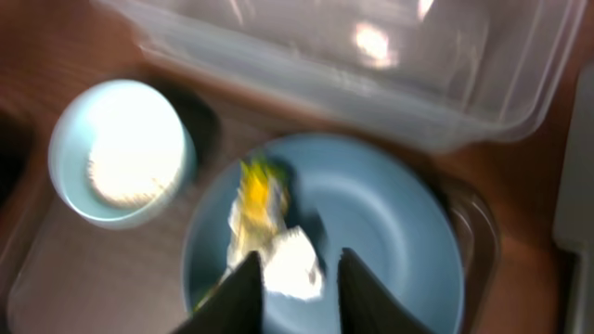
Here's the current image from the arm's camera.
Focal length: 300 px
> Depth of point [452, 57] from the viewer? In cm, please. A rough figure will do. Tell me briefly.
From where the picture was taken, point [452, 57] is about 28 centimetres away.
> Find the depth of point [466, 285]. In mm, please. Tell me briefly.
The camera is separated from point [466, 285] by 246 millimetres.
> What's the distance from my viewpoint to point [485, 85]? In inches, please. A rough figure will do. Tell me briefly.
The distance from the camera to point [485, 85] is 11 inches.
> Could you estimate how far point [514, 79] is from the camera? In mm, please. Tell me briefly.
Point [514, 79] lies at roughly 271 millimetres from the camera.
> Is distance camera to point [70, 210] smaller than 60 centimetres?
Yes.
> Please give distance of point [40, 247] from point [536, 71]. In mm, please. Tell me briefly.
Between point [40, 247] and point [536, 71], the distance is 503 millimetres.
